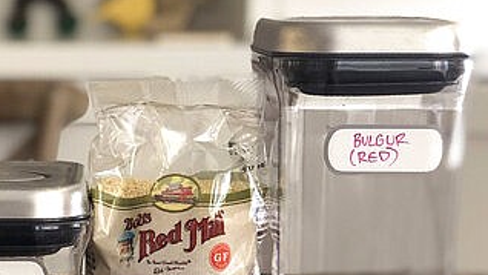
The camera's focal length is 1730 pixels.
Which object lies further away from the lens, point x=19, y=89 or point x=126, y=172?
point x=19, y=89
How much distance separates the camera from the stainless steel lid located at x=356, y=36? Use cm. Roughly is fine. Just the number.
89
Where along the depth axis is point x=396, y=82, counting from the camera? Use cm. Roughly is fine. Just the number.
90
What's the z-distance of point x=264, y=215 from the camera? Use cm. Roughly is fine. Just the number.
94
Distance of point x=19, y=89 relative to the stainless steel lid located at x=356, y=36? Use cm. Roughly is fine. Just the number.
94
